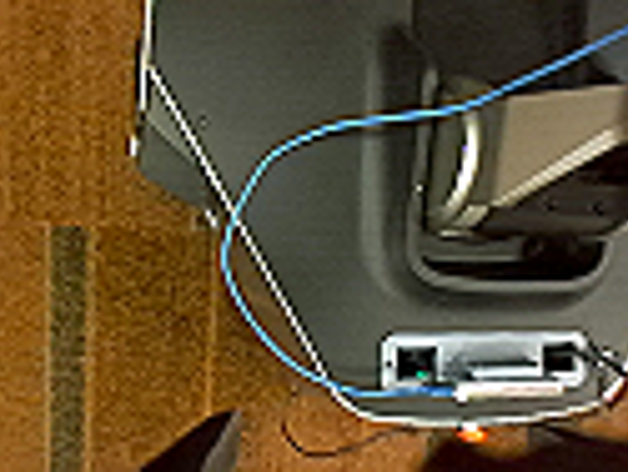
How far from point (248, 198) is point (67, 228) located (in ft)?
1.32

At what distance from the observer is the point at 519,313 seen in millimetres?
441

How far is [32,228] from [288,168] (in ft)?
1.50

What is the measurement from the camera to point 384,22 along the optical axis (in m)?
0.40

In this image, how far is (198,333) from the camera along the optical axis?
709 mm

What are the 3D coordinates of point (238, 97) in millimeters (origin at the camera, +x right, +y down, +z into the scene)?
(-62, -114, 376)

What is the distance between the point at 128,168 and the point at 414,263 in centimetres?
46.0

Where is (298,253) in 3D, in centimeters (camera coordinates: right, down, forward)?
(-1.3, 1.5, 38.9)

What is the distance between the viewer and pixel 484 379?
403 mm

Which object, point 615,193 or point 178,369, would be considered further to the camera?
point 178,369

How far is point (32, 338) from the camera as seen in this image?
658mm

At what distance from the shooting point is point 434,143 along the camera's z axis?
0.36 m

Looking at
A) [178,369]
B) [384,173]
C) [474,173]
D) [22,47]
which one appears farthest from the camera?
[178,369]

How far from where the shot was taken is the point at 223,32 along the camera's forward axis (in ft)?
1.23

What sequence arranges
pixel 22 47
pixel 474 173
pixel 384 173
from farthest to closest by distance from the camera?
1. pixel 22 47
2. pixel 384 173
3. pixel 474 173

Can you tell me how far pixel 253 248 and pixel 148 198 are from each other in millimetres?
351

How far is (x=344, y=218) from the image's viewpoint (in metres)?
0.39

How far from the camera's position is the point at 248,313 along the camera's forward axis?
0.40 meters

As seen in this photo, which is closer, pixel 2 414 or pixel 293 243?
pixel 293 243

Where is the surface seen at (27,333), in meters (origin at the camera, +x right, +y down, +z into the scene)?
(-0.419, 0.144, 0.655)

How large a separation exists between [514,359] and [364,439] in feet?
1.46

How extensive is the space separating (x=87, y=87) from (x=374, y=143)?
1.499ft

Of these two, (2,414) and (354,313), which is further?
(2,414)
